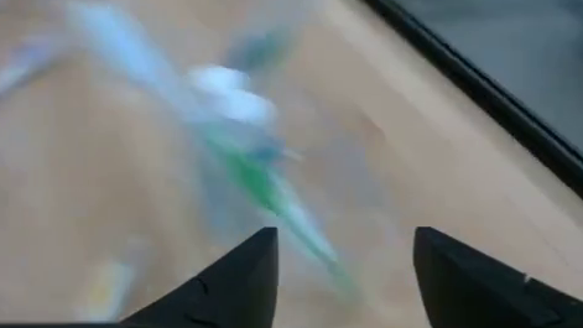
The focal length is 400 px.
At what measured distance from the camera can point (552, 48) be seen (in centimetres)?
221.1

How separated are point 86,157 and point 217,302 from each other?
25.5 centimetres

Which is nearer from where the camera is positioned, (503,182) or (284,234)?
(284,234)

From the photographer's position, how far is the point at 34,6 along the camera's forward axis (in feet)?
1.327

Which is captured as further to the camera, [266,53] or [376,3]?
[376,3]

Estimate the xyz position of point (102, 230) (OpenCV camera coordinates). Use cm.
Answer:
(-11.4, 4.0, 24.4)

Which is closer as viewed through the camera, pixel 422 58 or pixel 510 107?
pixel 510 107

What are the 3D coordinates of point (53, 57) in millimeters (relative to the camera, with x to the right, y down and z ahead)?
(-205, -92, 354)

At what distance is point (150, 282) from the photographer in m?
0.224

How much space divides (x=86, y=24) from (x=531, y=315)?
1.432ft

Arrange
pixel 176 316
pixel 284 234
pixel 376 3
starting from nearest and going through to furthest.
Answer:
pixel 176 316 → pixel 284 234 → pixel 376 3

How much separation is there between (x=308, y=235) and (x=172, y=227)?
0.085 metres

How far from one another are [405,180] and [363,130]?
0.058m

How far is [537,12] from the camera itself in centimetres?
250.2

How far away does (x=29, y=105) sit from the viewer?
1.017ft

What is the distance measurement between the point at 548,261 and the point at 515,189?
0.062 metres

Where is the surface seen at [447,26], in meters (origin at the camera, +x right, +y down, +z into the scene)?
(0.885, -0.777, 2.247)

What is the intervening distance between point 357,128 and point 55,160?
0.732 ft

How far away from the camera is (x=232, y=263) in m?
0.081

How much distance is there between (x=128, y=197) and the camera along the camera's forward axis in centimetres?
26.3

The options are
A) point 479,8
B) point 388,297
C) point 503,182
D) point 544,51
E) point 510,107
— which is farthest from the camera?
point 479,8

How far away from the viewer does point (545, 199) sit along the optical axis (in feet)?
0.971

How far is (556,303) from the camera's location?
6.2cm
